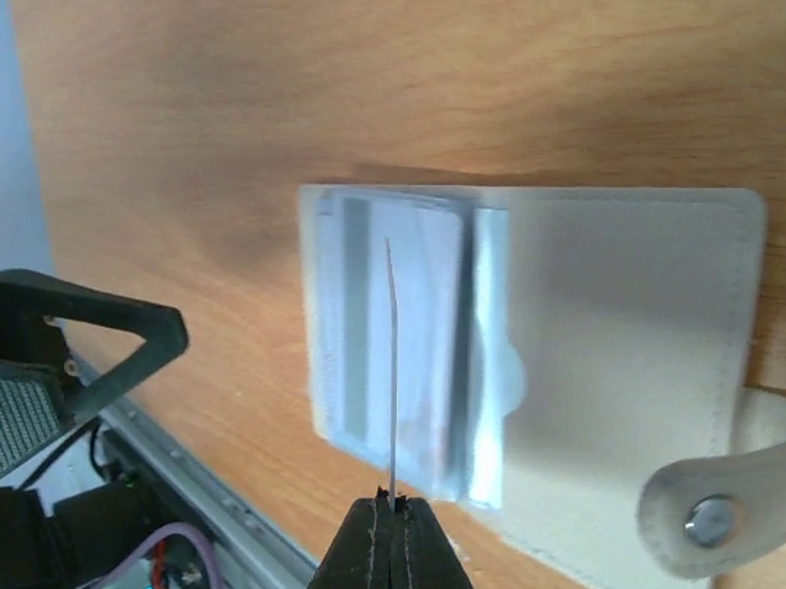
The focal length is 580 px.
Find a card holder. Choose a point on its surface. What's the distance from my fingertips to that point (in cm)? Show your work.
Where the fingertips would meet: at (390, 527), depth ≈ 9.5 cm
Card holder: at (613, 445), depth ≈ 13.8 cm
Ahead = object depth - fingertip depth = 13.8 - 9.5 = 4.3 cm
Right of the fingertips ≈ 5.4 cm
Down from the fingertips ≈ -0.5 cm
Straight-line distance = √(ahead² + right² + down²) = √(4.3² + 5.4² + (-0.5)²) = 6.9 cm
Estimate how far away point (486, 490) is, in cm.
17.3
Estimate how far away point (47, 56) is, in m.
0.45
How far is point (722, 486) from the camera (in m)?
0.09
